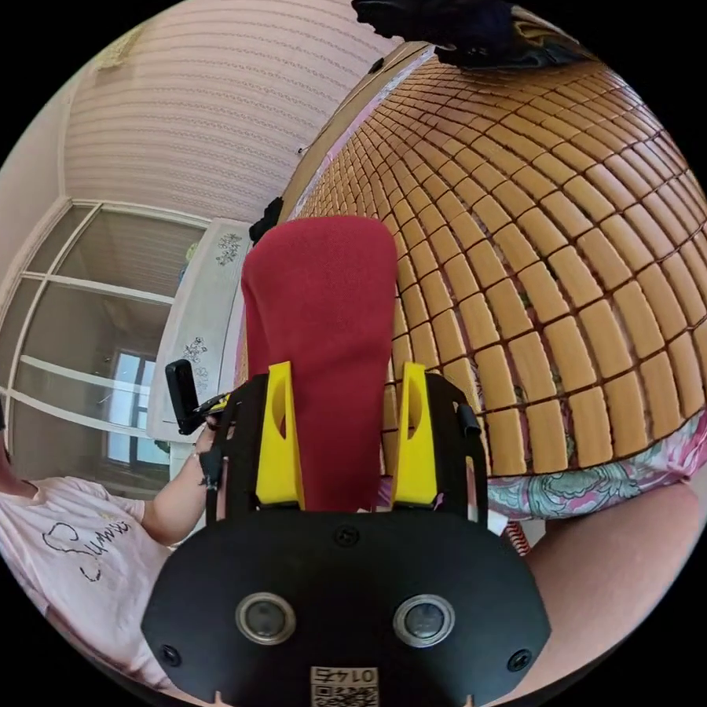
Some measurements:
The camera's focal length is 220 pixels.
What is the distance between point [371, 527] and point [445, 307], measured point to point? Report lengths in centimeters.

As the crow flies, point [371, 527] to point [445, 307] is 15.0 cm.

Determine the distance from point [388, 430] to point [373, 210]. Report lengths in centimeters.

Going straight from point [388, 430] to point [373, 210] covers 28.1 cm.

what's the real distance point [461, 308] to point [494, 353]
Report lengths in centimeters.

A straight line from point [461, 308] to point [494, 353] would be 4.1 cm long.

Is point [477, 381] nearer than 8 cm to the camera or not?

nope

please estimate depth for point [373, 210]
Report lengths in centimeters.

The camera is separated from point [373, 210] by 27.1 cm.

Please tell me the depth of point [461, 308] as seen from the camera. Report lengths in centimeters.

The estimated depth of point [461, 308] from the camera is 14.4 cm.

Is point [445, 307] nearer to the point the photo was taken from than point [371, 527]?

nope

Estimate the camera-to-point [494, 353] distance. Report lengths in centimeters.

In camera coordinates, point [494, 353] has a depth of 12.0 cm.

